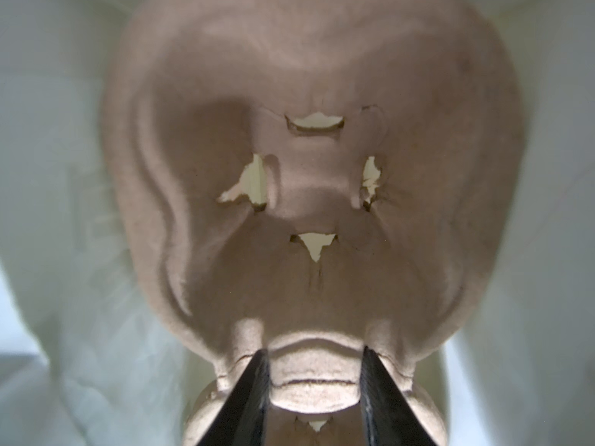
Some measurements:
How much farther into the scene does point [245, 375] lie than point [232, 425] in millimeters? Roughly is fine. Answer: 21 millimetres
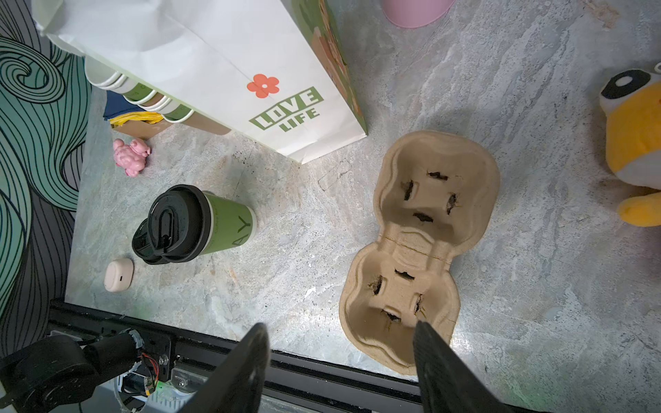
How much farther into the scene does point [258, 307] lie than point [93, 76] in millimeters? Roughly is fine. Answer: 105 millimetres
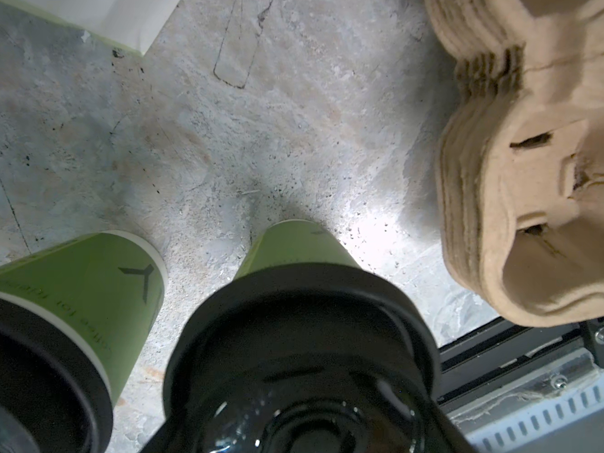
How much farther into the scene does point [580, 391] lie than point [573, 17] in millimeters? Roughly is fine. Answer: 144 millimetres
